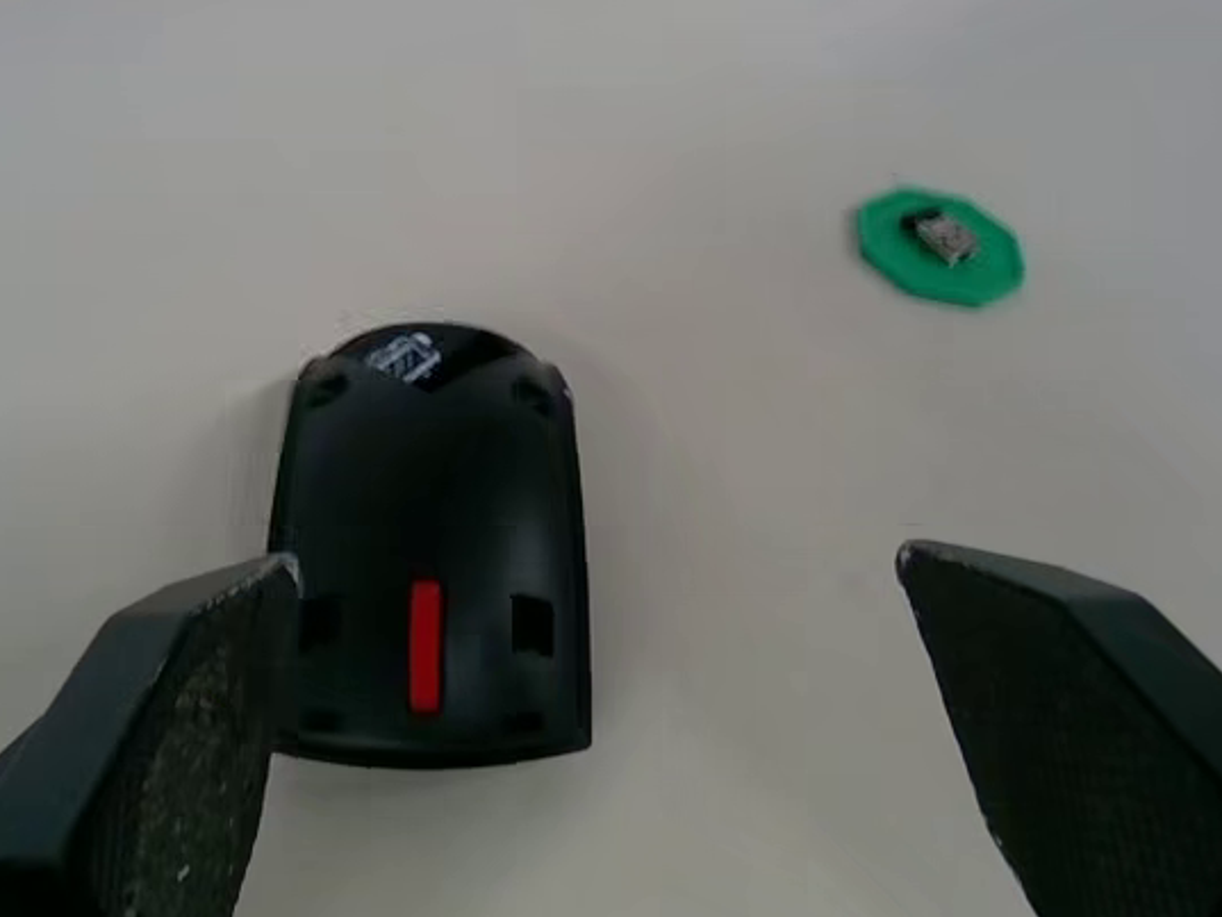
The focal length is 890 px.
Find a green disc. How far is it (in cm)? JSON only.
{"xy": [893, 249], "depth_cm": 25.0}
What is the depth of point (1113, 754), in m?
0.067
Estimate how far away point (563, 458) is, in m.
0.178
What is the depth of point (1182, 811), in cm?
6.1
